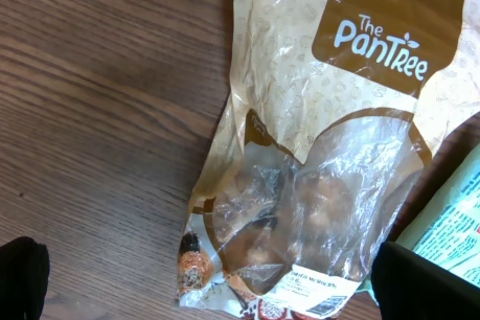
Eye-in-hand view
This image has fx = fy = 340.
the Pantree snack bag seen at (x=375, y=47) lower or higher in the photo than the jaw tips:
higher
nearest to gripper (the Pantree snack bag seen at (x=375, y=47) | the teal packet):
the Pantree snack bag
